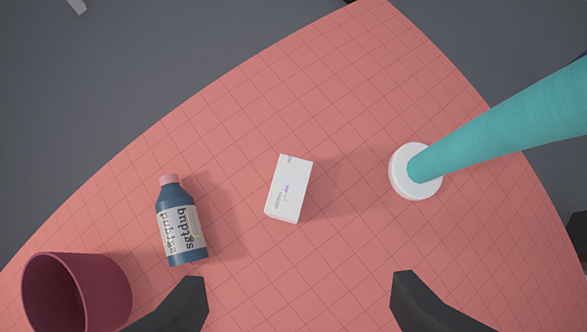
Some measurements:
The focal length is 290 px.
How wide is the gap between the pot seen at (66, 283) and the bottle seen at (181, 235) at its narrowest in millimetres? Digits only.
96
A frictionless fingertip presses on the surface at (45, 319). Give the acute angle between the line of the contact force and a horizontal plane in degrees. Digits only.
2
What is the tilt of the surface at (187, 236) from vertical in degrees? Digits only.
55
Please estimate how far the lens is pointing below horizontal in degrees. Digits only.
76
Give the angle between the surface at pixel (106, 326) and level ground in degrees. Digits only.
88
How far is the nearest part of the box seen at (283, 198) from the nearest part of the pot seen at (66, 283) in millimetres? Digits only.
250
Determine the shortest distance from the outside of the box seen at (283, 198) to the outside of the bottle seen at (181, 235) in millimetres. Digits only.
95
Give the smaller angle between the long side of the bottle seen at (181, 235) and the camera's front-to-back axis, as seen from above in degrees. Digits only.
21
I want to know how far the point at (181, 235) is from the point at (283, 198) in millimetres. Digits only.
145
